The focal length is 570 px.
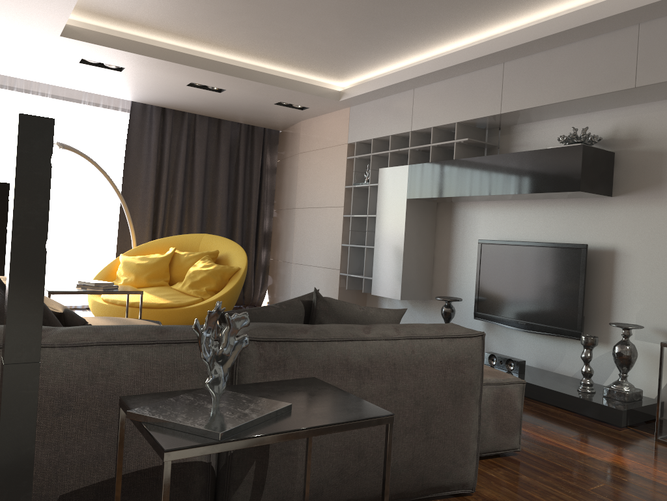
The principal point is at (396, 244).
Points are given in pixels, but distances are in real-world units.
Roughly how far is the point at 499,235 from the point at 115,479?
12.7ft

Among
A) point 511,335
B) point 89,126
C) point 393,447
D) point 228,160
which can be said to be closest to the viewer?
point 393,447

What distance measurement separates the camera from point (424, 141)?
5.53 m

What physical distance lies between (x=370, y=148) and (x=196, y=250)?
216 cm

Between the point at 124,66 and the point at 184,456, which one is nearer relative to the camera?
the point at 184,456

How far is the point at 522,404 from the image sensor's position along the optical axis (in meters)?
2.87

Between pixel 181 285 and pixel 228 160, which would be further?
pixel 228 160

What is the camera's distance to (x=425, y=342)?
2.27 m

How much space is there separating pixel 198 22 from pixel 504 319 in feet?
11.3

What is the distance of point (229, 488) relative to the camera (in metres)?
1.93

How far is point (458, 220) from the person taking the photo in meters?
5.40

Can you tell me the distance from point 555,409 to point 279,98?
4223mm

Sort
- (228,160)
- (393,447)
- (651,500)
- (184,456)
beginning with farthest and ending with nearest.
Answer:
(228,160), (651,500), (393,447), (184,456)

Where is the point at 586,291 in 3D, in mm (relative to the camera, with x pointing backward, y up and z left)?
(-4247, -349, -1408)

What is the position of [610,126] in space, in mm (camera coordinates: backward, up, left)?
(-4154, 853, -1553)

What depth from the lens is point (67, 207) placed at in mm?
6791

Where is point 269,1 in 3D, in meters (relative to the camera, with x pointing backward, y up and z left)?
(-4.08, 1.73, 0.90)

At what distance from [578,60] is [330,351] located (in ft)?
9.54

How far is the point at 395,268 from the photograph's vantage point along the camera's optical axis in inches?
217

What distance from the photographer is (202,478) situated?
1.88 meters

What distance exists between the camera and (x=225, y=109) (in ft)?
22.6

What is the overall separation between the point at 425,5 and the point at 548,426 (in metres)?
2.89

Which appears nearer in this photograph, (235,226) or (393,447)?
(393,447)
